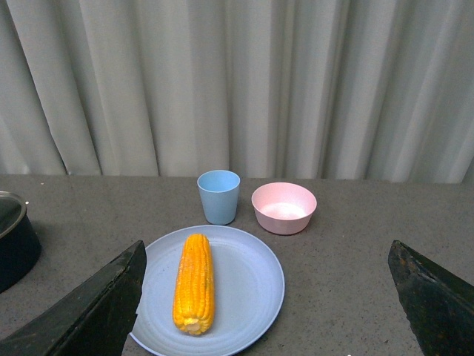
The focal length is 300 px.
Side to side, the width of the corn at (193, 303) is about 4.8 cm.
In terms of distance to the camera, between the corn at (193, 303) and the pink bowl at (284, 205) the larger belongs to the pink bowl.
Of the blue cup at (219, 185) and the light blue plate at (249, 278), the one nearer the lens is the light blue plate.
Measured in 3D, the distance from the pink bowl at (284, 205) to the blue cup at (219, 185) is 13.6 cm.
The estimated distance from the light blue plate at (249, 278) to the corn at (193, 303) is 11.1 cm.
